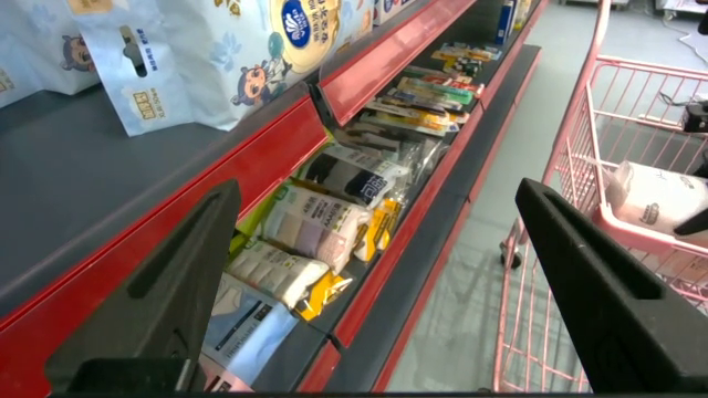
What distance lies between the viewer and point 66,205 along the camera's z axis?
19.1 cm

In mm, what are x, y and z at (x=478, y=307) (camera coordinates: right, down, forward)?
(398, 315, 1148)

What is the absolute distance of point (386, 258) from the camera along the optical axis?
2.265 feet

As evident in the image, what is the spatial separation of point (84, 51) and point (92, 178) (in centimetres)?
13.3

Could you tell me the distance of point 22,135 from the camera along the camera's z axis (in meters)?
0.246

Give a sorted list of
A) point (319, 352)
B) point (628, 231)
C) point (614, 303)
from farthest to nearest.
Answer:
point (319, 352)
point (628, 231)
point (614, 303)

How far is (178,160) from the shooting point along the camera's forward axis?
8.46 inches

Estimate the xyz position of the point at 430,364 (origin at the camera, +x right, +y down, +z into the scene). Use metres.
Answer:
(0.221, 0.439, 1.022)

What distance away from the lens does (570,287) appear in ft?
0.332

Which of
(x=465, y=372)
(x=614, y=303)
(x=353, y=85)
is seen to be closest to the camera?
(x=614, y=303)

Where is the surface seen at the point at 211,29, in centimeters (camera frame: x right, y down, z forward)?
(-7.7, -9.8, 19.8)

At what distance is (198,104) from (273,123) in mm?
49

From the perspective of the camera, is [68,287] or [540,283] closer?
[68,287]

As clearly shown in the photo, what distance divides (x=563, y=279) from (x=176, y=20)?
0.224 meters

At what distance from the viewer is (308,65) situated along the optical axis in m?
0.271

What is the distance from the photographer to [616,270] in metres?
0.092

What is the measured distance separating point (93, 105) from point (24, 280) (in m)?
0.167

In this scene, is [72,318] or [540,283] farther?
[540,283]

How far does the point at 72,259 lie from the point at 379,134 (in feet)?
2.542

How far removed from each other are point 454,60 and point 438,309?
84.5 centimetres

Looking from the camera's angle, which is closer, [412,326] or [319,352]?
[319,352]

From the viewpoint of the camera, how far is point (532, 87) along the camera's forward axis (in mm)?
2139

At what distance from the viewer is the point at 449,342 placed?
3.502ft
